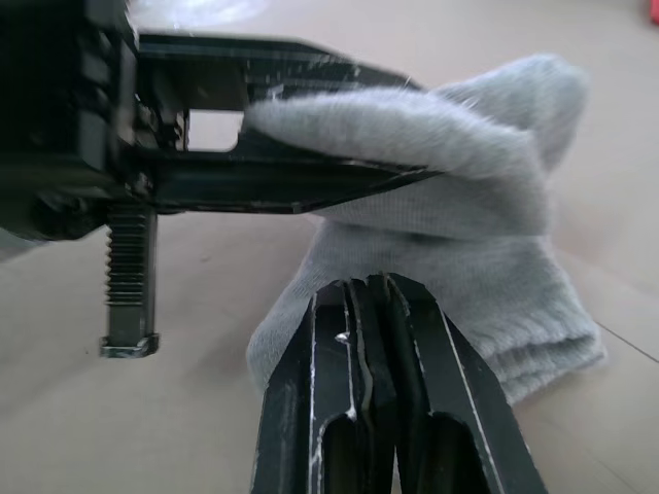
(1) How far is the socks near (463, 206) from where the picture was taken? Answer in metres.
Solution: Depth: 0.101 metres.
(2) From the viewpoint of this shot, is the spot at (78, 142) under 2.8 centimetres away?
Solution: no
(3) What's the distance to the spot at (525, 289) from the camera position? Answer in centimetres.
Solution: It's about 10.8 centimetres away.
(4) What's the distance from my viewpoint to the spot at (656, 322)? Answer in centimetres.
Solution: Roughly 11.1 centimetres from the viewpoint.
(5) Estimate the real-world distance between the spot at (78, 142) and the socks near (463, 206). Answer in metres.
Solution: My estimate is 0.084 metres.
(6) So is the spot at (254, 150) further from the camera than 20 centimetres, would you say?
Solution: no
